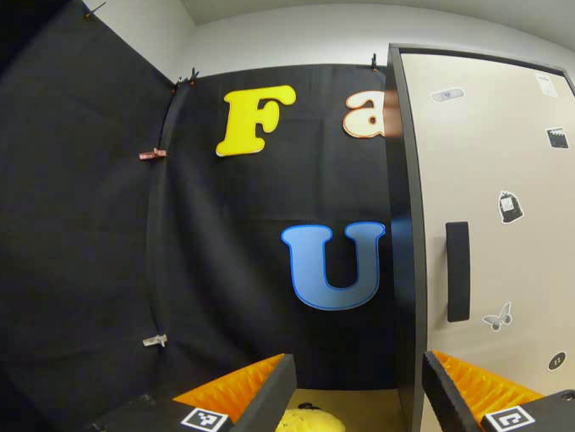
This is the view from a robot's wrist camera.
1. Can you estimate how far the handle at 458,271 is from the spot at 144,268 in centimetres?
94.1
2. Distance of the spot at 269,122 from the lens in centimetres?
94.4
3. For this photo, is the handle at 458,271 or the spot at 162,182 closer to the camera?
handle at 458,271
4. How far do you reckon the spot at 282,259 is from the spot at 198,377 in centimetres?
64.1
5. Roughly how far is the spot at 162,182 from the spot at 435,213 in the actual scene in centimetres?
93.1
6. Is it the spot at 198,377 or the spot at 481,207 that's farther from the camera?
spot at 198,377
